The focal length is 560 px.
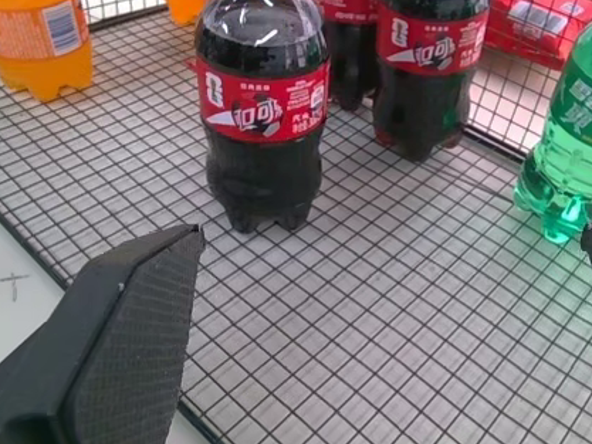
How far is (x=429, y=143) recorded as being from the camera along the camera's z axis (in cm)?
34.8

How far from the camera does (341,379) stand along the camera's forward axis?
0.815 ft

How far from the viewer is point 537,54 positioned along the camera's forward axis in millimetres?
433

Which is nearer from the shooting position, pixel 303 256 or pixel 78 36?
pixel 303 256

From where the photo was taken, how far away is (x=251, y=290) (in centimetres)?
28.4

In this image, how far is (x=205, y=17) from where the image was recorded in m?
0.247

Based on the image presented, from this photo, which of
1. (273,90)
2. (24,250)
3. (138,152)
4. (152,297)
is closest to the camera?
(152,297)

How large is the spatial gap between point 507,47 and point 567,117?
8.25 inches

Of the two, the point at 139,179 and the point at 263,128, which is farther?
the point at 139,179

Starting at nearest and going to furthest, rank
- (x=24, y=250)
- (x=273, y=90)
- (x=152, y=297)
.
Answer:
(x=152, y=297), (x=273, y=90), (x=24, y=250)

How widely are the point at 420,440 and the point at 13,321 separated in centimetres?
18.9

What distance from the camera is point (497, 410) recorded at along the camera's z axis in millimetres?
238

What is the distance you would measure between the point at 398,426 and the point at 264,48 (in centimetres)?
16.9

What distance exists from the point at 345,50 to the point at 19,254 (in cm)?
22.1

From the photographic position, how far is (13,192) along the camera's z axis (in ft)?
1.078

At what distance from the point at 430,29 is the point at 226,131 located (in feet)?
0.406

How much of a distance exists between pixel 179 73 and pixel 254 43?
0.212 meters

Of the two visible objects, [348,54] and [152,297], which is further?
[348,54]

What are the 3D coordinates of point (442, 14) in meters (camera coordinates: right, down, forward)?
(0.077, -0.109, 0.286)

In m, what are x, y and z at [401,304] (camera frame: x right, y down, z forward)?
(0.053, 0.041, 0.280)

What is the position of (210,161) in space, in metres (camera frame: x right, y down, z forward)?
(-0.042, -0.031, 0.284)

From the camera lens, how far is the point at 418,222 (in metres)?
0.323

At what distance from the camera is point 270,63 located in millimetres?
240
